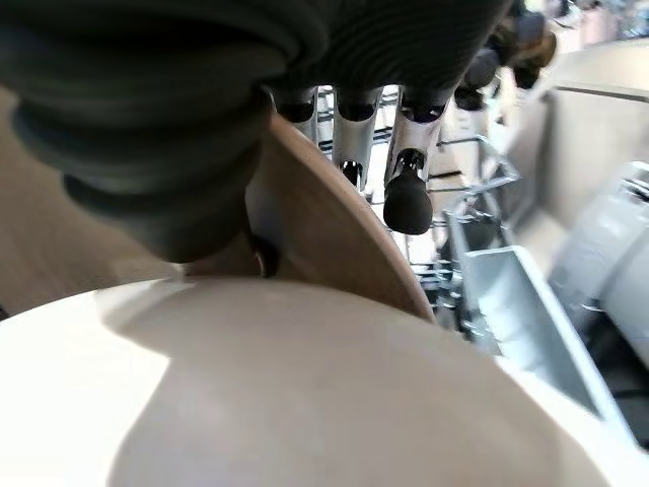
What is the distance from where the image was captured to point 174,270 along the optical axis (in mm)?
119

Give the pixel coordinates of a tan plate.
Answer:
(334,233)

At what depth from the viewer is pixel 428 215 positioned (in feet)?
0.441

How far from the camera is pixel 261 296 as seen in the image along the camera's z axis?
75 mm

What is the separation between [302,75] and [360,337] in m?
0.063

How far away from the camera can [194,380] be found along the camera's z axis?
0.056m

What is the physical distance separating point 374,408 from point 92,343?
0.059m

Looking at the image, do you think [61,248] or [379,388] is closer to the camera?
[379,388]

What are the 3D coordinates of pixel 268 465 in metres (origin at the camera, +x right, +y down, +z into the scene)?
(-0.006, 0.030, 0.047)

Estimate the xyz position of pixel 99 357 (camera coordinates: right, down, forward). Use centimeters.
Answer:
(-4.2, 2.0, 6.4)

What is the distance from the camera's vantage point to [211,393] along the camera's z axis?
0.179ft

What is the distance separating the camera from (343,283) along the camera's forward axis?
9.9cm

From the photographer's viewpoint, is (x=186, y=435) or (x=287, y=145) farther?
(x=287, y=145)

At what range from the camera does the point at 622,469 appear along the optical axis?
2.18 inches

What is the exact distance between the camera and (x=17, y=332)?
0.078m

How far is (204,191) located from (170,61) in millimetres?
24

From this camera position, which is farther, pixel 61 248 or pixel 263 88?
pixel 61 248

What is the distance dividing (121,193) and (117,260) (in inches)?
2.84
